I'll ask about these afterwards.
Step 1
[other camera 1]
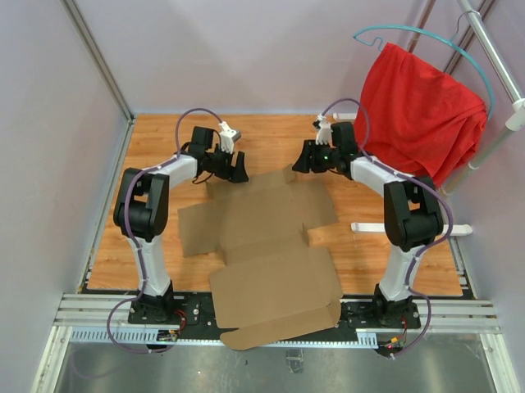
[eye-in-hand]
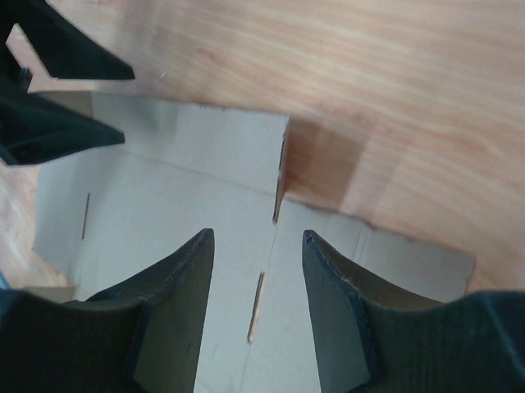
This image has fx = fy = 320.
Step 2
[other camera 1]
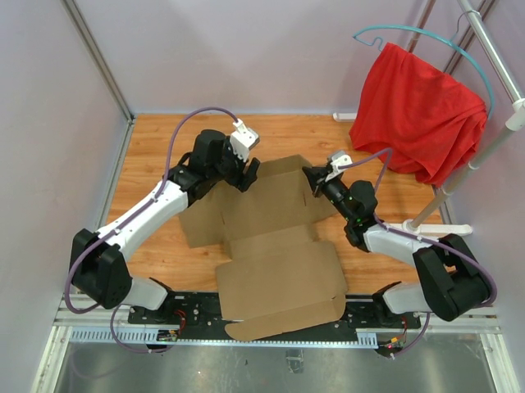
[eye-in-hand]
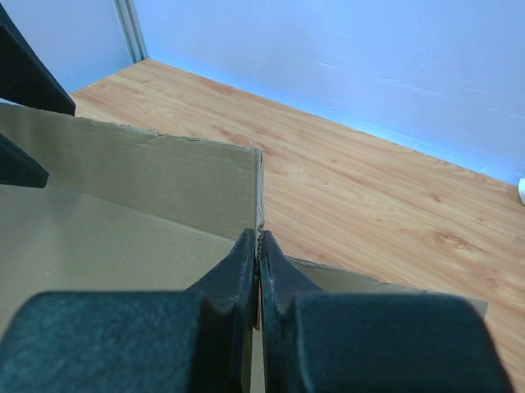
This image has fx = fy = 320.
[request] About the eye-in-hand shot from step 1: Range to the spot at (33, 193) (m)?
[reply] 0.46
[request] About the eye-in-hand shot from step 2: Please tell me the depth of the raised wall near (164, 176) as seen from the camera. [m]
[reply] 0.18
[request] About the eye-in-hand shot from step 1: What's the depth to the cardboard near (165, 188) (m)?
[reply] 0.31
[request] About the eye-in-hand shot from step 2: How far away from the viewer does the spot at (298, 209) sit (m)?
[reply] 0.42
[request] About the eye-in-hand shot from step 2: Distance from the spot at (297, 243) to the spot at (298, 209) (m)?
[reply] 0.06
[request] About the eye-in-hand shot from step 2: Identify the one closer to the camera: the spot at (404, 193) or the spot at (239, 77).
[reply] spot at (404, 193)
